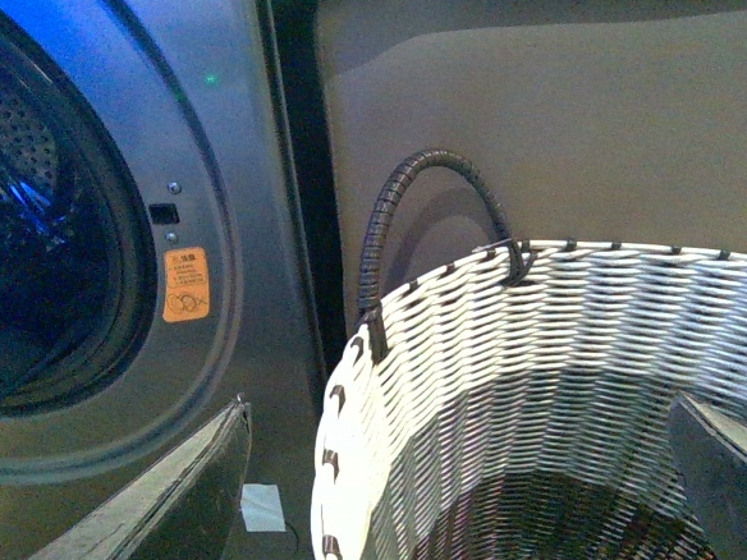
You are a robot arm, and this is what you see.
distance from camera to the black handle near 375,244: 10.9 inches.
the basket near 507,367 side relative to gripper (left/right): Right.
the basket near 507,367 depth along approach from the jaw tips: 10.3 inches.
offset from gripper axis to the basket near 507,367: 3.0 inches right, 7.7 inches down.
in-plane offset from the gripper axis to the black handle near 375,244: 1.0 inches left, 1.8 inches down.
